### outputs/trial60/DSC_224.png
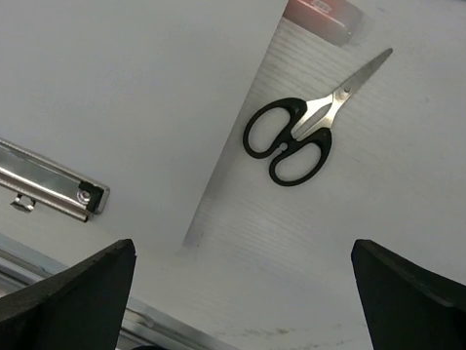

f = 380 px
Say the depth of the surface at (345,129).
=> I'd say 26.2 centimetres.
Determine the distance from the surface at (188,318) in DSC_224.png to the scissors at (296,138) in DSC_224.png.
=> I'd say 16.0 centimetres.
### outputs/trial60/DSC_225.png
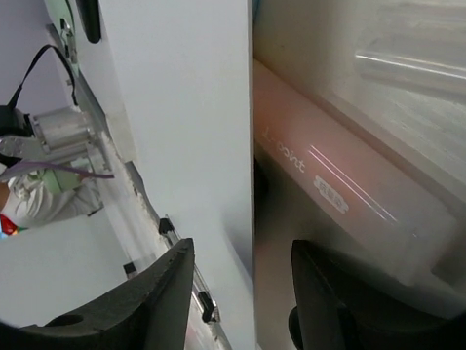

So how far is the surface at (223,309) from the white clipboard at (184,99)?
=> Straight line: 13.4 centimetres.
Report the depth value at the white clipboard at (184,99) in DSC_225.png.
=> 16.4 centimetres, roughly.
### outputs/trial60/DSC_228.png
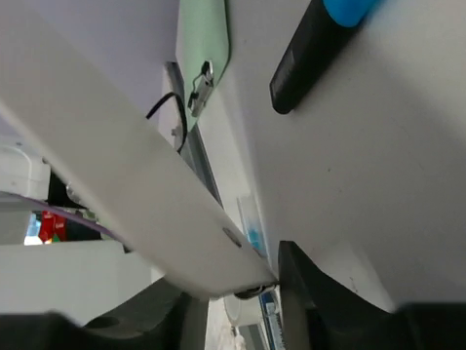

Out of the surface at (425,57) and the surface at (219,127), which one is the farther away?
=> The surface at (219,127) is further.
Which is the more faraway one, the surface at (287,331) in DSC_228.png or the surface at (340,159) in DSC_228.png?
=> The surface at (340,159) in DSC_228.png.
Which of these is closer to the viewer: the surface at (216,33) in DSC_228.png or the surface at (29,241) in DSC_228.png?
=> The surface at (216,33) in DSC_228.png is closest.
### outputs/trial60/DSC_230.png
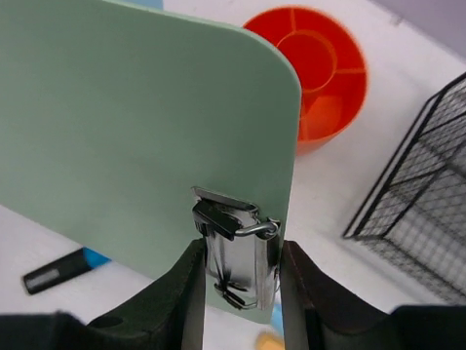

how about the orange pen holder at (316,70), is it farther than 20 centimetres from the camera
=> Yes
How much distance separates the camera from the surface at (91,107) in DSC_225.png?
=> Somewhere near 58.9 centimetres.
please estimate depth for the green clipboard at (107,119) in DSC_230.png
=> Roughly 13.3 centimetres.
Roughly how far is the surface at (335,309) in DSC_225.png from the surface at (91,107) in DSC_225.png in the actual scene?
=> The distance is about 57.7 centimetres.
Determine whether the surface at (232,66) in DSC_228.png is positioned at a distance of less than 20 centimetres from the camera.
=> No
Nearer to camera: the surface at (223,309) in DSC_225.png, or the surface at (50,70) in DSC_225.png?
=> Should be the surface at (223,309) in DSC_225.png.
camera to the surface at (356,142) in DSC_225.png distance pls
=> Roughly 9.4 centimetres.
